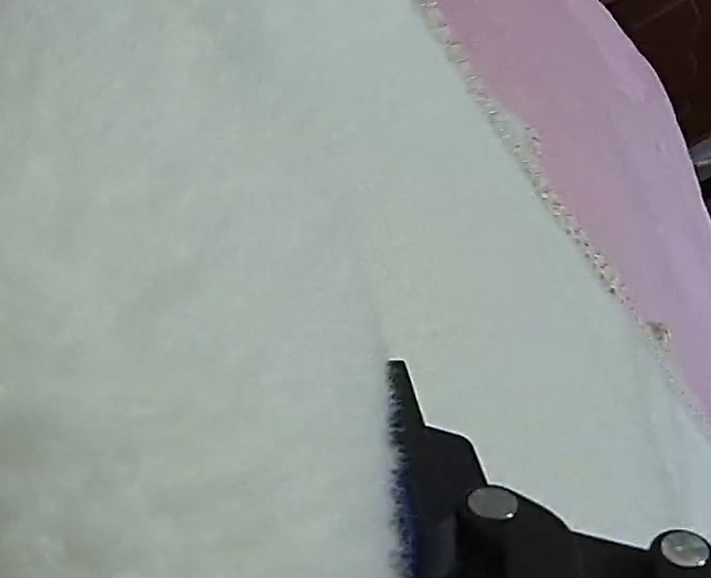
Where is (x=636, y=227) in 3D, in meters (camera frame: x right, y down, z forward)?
(0.215, -0.042, 0.452)

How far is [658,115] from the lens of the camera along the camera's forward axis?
0.976 m

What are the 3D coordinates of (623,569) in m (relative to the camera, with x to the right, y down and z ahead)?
(0.039, 0.041, 0.080)

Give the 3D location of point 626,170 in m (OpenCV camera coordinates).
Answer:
(0.237, -0.097, 0.513)

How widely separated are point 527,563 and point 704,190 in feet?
6.837

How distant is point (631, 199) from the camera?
1.560ft

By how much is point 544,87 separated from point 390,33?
273mm

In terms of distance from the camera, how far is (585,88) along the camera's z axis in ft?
1.790

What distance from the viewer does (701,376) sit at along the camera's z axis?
1.436 feet

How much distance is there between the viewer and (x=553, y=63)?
485 millimetres

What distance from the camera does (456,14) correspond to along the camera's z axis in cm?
34.6

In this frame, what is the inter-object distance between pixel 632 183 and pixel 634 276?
0.162m

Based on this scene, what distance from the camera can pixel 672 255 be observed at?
0.525 meters

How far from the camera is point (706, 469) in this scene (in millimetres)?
336

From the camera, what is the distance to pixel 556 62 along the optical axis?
49.7 cm
